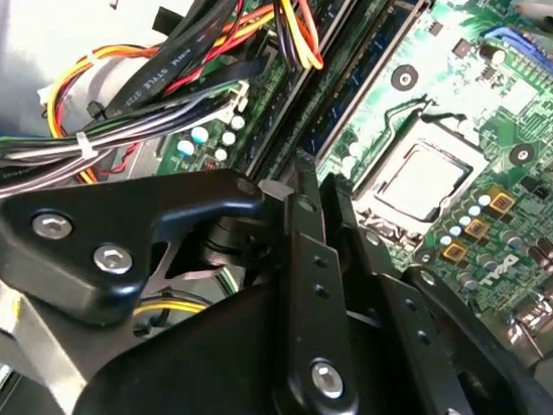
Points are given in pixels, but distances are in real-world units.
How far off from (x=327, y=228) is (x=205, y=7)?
75 mm

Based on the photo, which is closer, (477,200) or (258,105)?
(258,105)

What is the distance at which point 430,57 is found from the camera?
0.171m

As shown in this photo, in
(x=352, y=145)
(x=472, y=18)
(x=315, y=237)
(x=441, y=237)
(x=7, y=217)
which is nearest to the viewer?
(x=7, y=217)

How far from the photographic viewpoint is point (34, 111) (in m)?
0.207

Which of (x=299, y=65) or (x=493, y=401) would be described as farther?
(x=299, y=65)

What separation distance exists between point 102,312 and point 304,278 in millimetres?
39

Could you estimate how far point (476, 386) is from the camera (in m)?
0.093

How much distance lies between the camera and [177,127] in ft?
0.441

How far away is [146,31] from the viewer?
126 millimetres

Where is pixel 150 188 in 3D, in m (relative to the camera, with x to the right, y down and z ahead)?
(-0.029, -0.004, 0.093)

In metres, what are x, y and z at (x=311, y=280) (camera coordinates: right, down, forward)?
(0.007, 0.016, 0.085)

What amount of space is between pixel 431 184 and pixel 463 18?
0.248 ft

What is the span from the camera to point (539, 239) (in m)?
0.222

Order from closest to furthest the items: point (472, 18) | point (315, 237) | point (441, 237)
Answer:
point (315, 237)
point (472, 18)
point (441, 237)

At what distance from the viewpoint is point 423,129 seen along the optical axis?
18.4 cm

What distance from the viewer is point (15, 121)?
209 mm

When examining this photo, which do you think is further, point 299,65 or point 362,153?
point 362,153

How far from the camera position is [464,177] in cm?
19.7

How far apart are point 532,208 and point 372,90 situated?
0.114 meters

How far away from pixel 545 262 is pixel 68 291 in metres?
0.253

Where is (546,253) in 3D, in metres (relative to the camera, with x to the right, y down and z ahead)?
(0.156, 0.026, 0.226)

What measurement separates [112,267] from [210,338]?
2.1 cm
